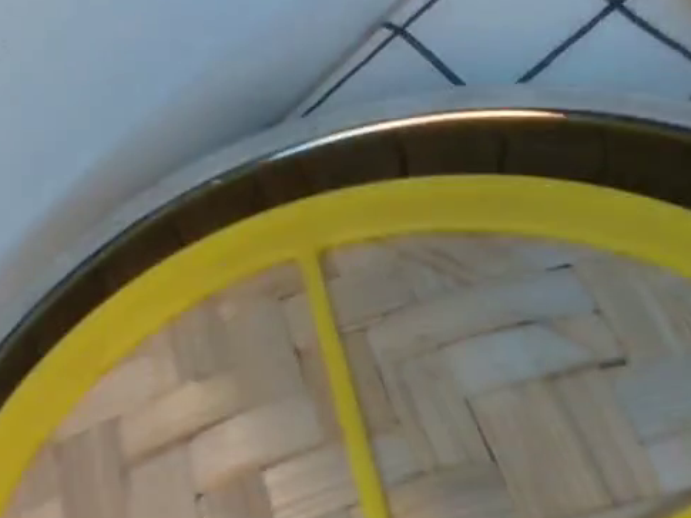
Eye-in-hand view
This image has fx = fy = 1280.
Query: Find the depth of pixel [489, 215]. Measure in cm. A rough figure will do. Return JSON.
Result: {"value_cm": 26}
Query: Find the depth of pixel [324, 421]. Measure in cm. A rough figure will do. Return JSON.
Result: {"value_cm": 24}
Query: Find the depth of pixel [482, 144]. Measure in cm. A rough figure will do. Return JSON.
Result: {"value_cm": 30}
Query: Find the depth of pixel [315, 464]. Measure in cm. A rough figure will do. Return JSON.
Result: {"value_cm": 23}
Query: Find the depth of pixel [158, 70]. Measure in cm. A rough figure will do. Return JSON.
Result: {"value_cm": 36}
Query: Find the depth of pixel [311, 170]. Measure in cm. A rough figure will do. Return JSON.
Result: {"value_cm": 30}
